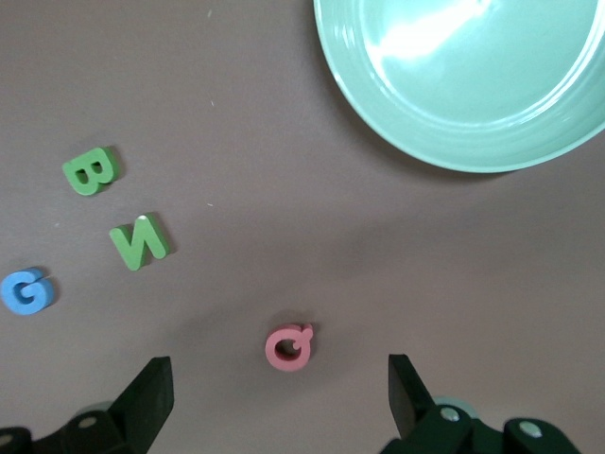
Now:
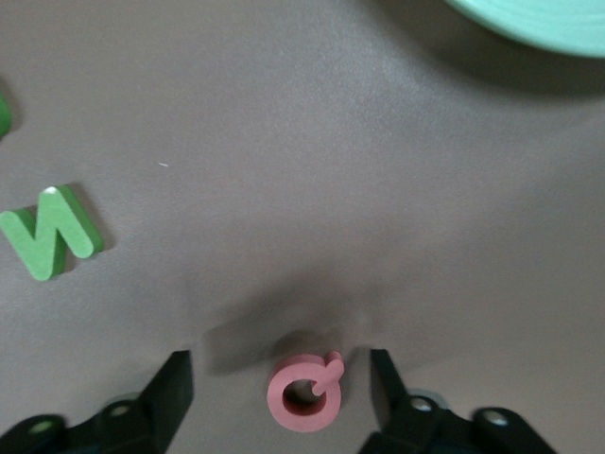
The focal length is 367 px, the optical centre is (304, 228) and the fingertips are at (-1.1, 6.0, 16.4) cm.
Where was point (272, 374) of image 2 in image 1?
[268, 335]
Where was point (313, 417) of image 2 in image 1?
[292, 362]
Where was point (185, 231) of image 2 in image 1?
[220, 245]
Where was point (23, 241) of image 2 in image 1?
[123, 246]
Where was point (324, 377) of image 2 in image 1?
[300, 338]
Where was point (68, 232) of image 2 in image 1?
[151, 242]
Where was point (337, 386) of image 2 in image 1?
[308, 344]
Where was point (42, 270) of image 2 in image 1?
[133, 264]
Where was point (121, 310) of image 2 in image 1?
[178, 290]
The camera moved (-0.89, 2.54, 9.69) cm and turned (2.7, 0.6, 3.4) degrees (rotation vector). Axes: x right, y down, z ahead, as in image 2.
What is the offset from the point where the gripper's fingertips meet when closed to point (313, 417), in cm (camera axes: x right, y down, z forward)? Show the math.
Same point in image 1: (292, 362)
Lens distortion: small
Without the rotation = (292, 362) rotated by (-2.7, -0.6, -3.4) degrees = (297, 383)
Parallax in y = 383 - 417 = -34 px
Pixels from centre = 383 - 228 = 155 px
Depth = (focal length × move down - pixels from centre × move ahead) / parallax = (367 × 2.54 - 155 × 9.69) / (-34) = (932.18 - 1501.95) / (-34) = -569.77 / (-34) = 16.8 cm
Right of the camera = (x - centre x) × depth / focal length = (313 - 304) × 16.8 / 367 = 0.4 cm
Down from the camera = (y - centre y) × depth / focal length = (417 - 228) × 16.8 / 367 = 8.7 cm
From the fingertips = (right, down, depth) - fingertips = (0.4, 8.7, 16.8) - (-1.1, 6.0, 16.4) = (1.5, 2.7, 0.4) cm
Between the fingers? no
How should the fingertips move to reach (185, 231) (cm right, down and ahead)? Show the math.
Same point in image 1: (220, 245)
Lens distortion: small
Without the rotation = (220, 245) rotated by (-2.7, -0.6, -3.4) degrees = (217, 268)
Parallax in y = 268 - 231 = 37 px
Pixels from centre = 268 - 228 = 40 px
Depth = (focal length × move down - pixels from centre × move ahead) / parallax = (367 × 2.54 - 40 × 9.69) / 37 = (932.18 - 387.6) / 37 = 544.58 / 37 = 14.7 cm
Right of the camera = (x - centre x) × depth / focal length = (185 - 304) × 14.7 / 367 = -4.8 cm
Down from the camera = (y - centre y) × depth / focal length = (231 - 228) × 14.7 / 367 = 0.1 cm
From the fingertips = (right, down, depth) - fingertips = (-4.8, 0.1, 14.7) - (-1.1, 6.0, 16.4) = (-3.7, -5.9, -1.7) cm
Between the fingers? no
